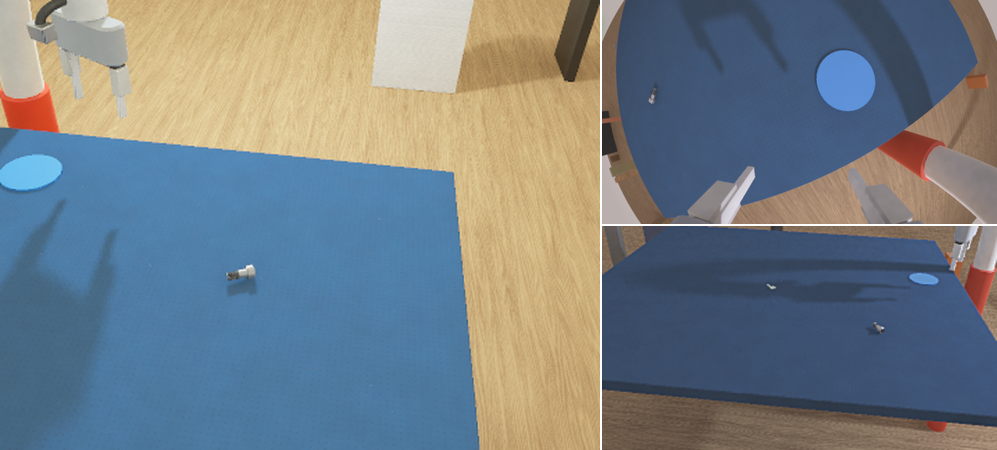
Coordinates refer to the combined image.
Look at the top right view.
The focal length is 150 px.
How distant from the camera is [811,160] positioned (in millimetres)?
239

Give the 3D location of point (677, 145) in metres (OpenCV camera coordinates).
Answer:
(-0.271, 0.074, 0.251)

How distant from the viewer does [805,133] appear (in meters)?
0.237

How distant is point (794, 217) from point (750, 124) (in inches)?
48.73

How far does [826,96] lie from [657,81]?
15.59 inches

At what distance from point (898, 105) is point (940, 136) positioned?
142.4cm

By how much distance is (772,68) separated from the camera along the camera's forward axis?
0.762ft

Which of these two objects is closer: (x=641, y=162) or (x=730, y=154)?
(x=730, y=154)

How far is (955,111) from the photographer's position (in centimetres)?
95.2

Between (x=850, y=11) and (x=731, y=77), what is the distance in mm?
242

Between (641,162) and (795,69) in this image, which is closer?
(795,69)

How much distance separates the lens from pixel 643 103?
0.252 metres

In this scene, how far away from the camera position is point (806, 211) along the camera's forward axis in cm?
107.4

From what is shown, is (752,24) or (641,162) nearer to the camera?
(752,24)

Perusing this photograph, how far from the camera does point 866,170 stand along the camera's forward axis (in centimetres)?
103.0

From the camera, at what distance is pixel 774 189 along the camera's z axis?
0.246m

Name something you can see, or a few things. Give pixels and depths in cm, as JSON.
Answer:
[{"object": "bolt", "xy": [652, 97], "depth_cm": 23.6}, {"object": "coaster", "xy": [845, 80], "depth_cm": 22.4}]

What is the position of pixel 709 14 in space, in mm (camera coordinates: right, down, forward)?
(-188, -207, 230)
